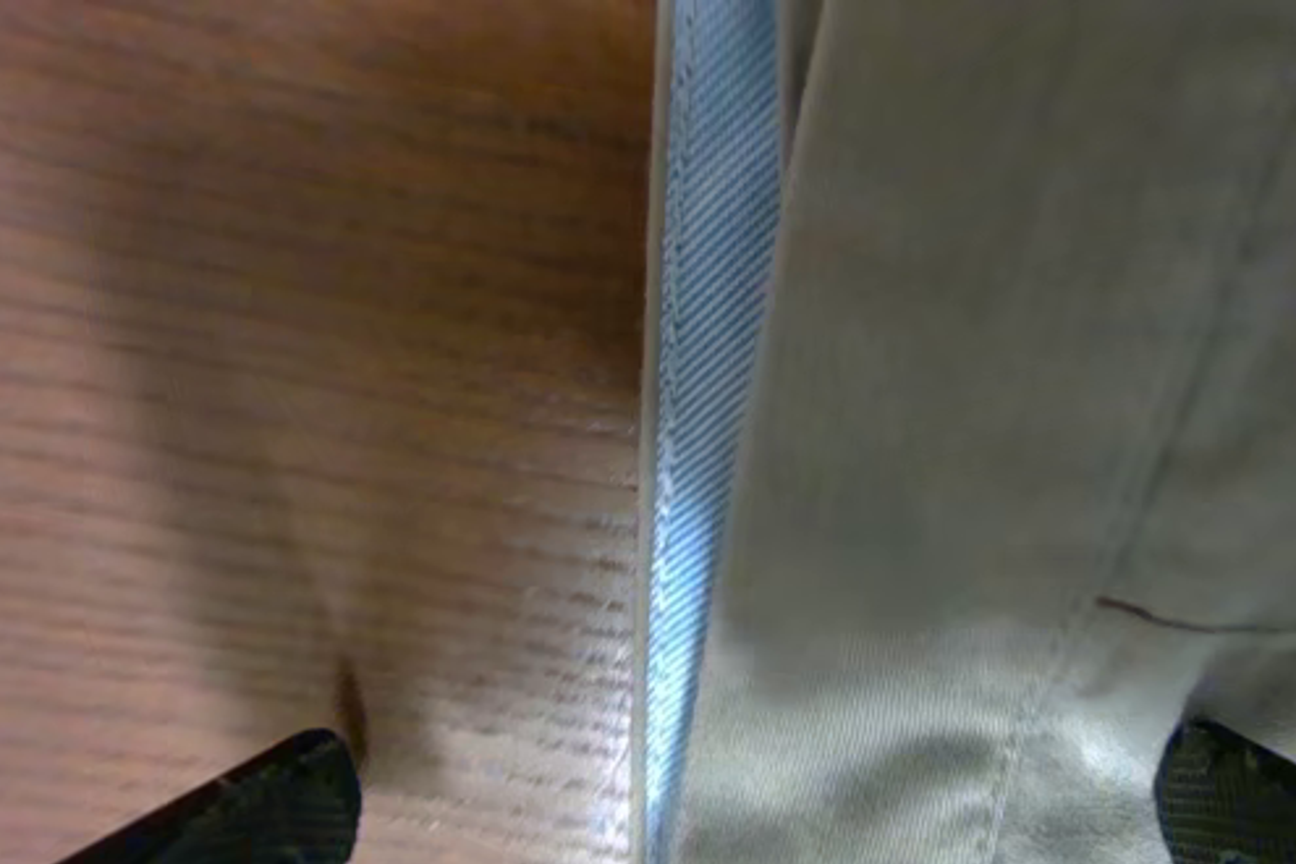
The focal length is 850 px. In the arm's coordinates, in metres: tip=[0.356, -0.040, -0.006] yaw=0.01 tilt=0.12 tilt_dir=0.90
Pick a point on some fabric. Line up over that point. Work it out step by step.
Fabric: at (1176, 378)
Where the gripper would land: (749, 747)
Error right in the image ≈ 0.043 m
Error up in the image ≈ 0.045 m
Image right, in the arm's axes = (cos(yaw), sin(yaw)) = (cos(0.01), sin(0.01)) = (1.000, 0.010)
Image up, in the arm's axes = (-sin(yaw), cos(yaw)) = (-0.010, 1.000)
Move = error right × image right + error up × image up = 0.043 × (1.000, 0.010) + 0.045 × (-0.010, 1.000) = (0.043, 0.045) m
Target = tip + move = (0.356, -0.040) + (0.043, 0.045) = (0.399, 0.005) m
Length of the move = √(0.043² + 0.045²) = 0.062 m
Already lined up (within 0.02 m)? 0.062 ≥ 0.02, so no
